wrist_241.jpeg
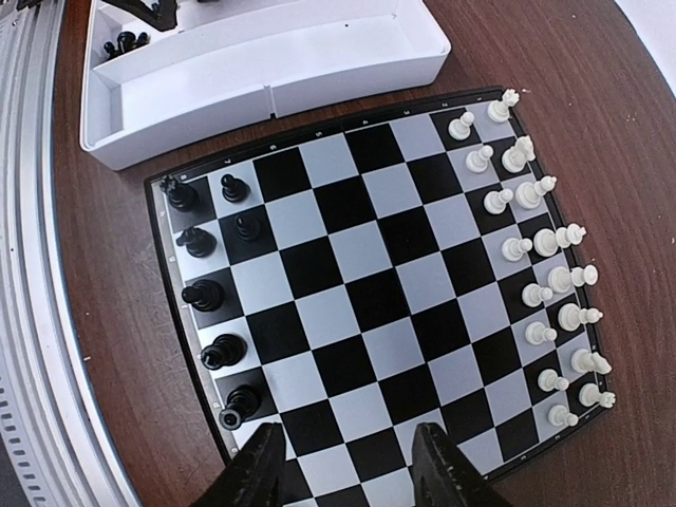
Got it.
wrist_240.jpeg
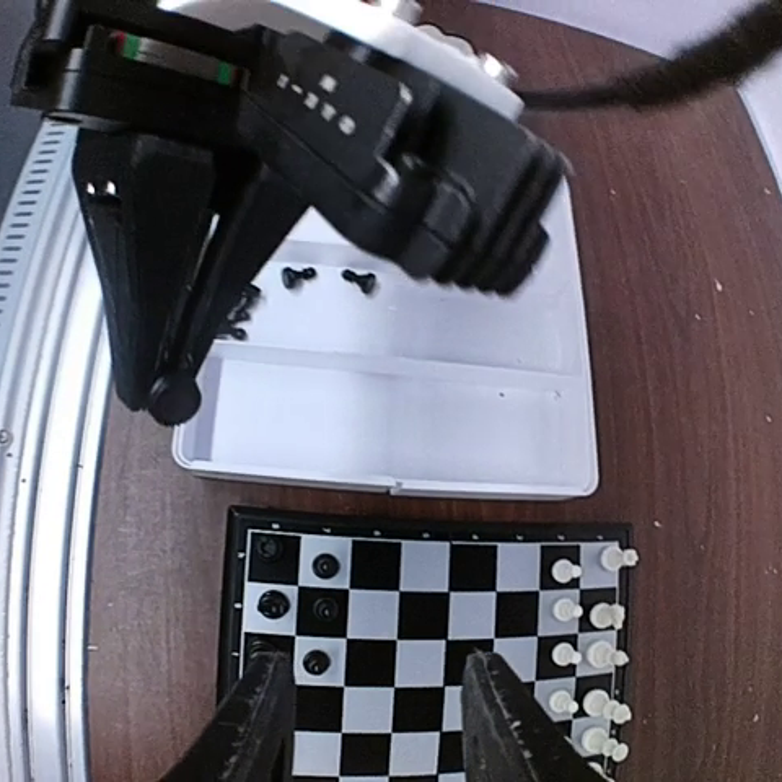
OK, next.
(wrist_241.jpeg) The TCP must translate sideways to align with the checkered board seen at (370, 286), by 0.6 in right.
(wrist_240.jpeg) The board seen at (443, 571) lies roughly 10.1 in from the fingertips.
